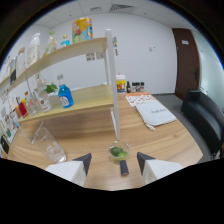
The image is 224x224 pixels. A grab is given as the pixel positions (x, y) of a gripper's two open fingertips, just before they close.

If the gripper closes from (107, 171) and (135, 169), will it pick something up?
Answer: No

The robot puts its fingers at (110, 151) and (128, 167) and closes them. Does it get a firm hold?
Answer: No

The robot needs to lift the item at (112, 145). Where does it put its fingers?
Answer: [[106, 158], [132, 155]]

